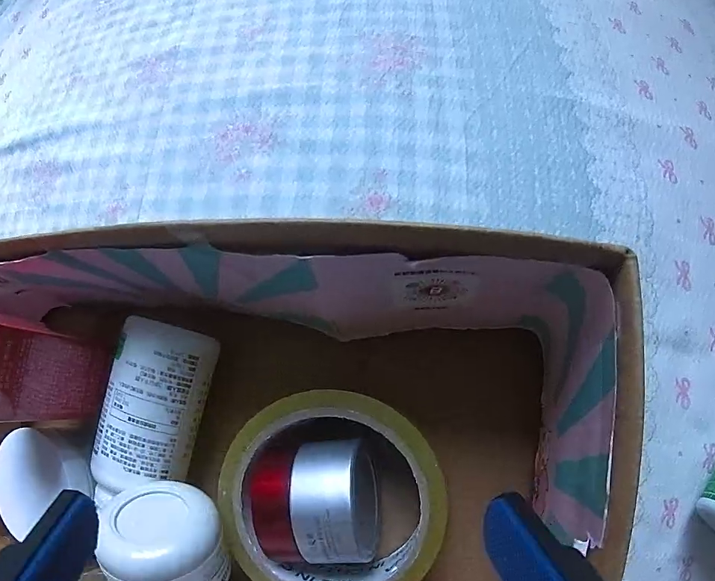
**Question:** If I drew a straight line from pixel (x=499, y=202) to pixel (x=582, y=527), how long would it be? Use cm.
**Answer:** roughly 15.7 cm

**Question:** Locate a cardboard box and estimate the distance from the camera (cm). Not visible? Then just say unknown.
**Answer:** (x=633, y=379), 10.7 cm

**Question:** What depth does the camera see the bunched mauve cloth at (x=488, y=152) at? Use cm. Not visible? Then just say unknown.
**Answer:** unknown

